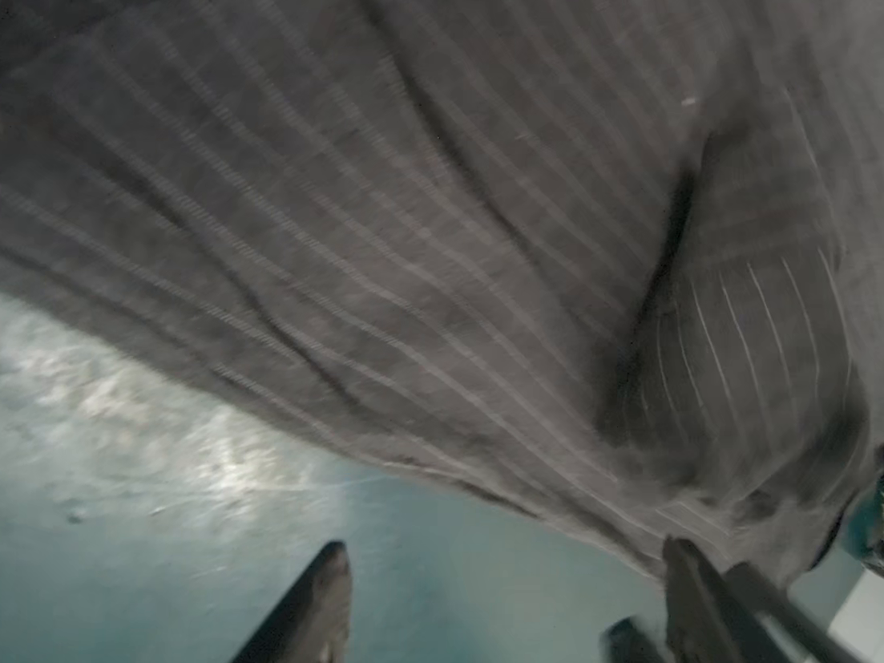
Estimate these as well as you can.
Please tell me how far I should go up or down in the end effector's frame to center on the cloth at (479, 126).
52 millimeters up
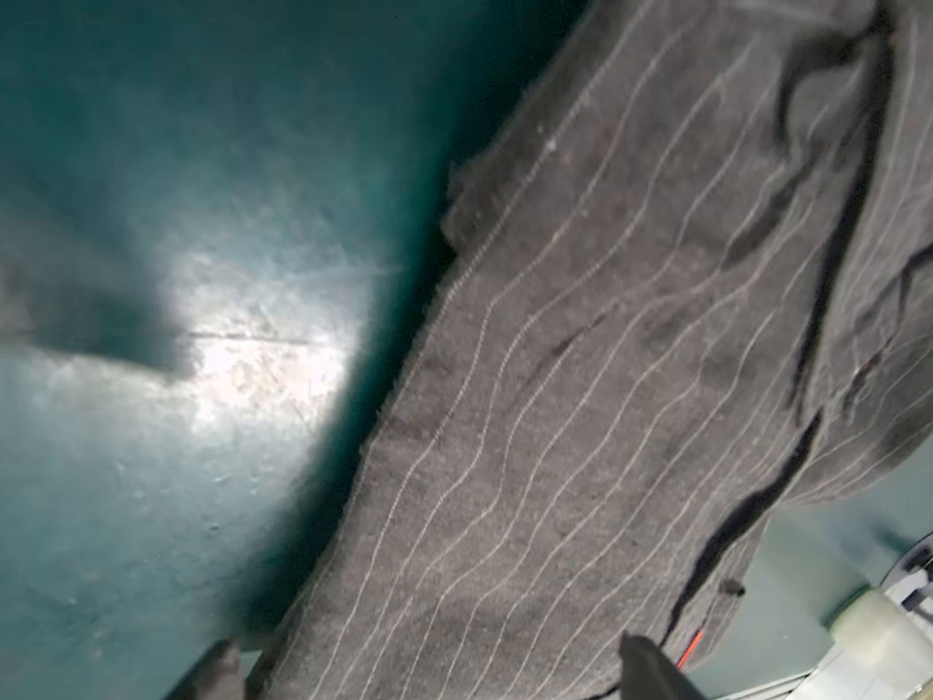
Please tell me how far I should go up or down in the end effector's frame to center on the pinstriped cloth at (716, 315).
42 millimeters up
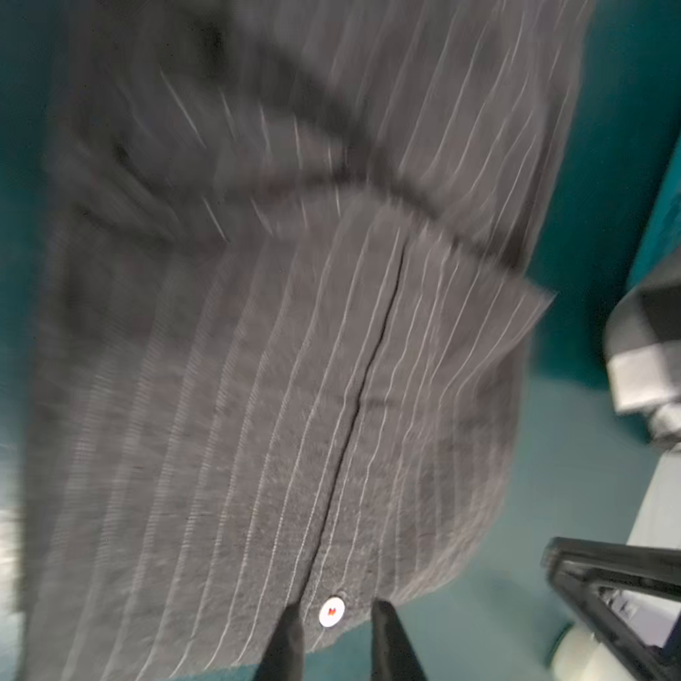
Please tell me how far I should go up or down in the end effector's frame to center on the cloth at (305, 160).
84 millimeters up
